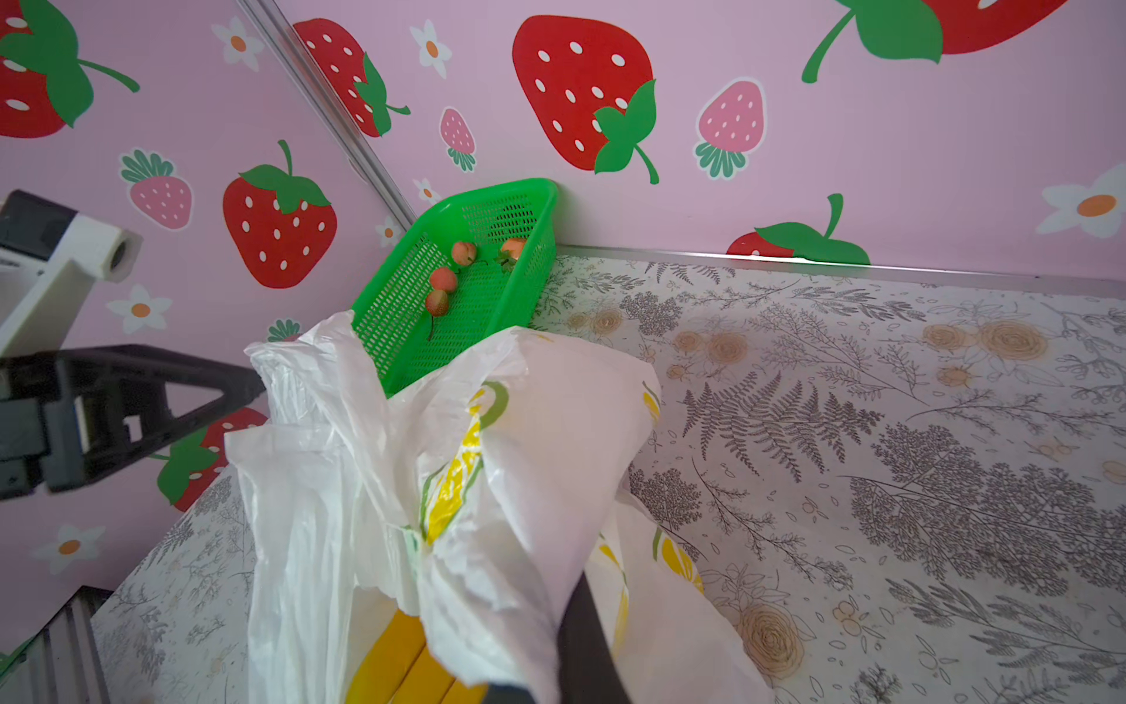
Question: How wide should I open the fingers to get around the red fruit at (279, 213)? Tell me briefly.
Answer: 16.4 cm

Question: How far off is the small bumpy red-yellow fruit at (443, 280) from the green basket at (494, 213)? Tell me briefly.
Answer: Straight line: 13.3 cm.

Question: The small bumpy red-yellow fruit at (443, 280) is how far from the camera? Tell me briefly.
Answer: Looks like 63.9 cm.

